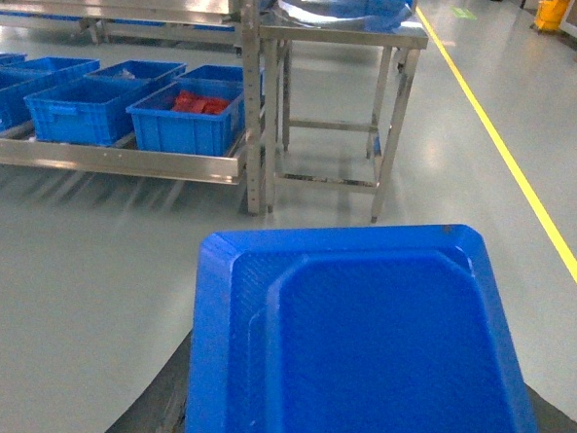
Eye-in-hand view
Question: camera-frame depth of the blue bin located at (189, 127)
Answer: 1.39 m.

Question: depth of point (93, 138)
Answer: 1.48 m.

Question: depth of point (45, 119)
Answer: 1.45 m.

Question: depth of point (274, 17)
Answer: 1.39 m.

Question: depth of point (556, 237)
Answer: 1.70 m.

